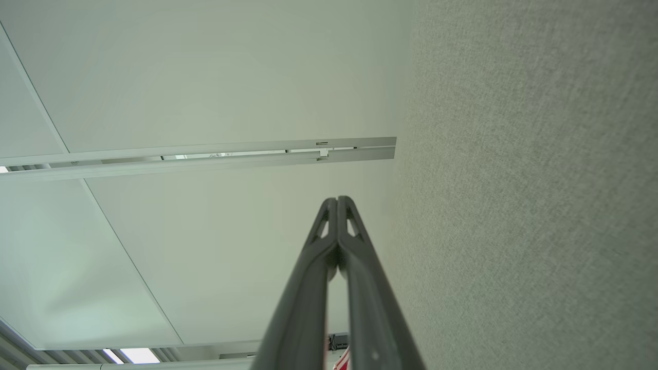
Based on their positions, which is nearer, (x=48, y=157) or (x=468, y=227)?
(x=468, y=227)

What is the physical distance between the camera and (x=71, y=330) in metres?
1.197

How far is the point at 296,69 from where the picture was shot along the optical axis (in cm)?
66.7

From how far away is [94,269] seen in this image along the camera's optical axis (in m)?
1.011

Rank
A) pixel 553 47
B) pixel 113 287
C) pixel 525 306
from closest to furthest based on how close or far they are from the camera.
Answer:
pixel 553 47, pixel 525 306, pixel 113 287

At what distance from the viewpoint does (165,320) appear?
1.215 metres

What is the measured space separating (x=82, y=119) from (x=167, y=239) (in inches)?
18.91

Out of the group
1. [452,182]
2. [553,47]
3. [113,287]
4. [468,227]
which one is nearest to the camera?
[553,47]

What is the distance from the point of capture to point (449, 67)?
0.232 metres

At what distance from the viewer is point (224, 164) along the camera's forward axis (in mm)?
800

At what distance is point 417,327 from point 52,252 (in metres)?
1.350

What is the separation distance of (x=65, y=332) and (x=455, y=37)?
6.422 feet

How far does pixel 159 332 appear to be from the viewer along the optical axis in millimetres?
1264

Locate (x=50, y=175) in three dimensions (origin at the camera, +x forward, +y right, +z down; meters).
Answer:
(0.772, -0.896, -0.028)

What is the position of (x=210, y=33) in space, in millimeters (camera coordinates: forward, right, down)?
(614, -292, -373)

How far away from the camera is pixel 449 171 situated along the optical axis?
239 millimetres

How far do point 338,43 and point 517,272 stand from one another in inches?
25.14

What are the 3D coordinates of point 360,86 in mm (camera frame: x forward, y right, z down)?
(696, 87, -270)

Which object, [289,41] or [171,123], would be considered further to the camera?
[171,123]

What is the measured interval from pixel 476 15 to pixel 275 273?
1.076 meters

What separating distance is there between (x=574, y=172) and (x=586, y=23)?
0.231 ft

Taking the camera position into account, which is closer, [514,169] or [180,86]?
[514,169]

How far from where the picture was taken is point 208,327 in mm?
1255
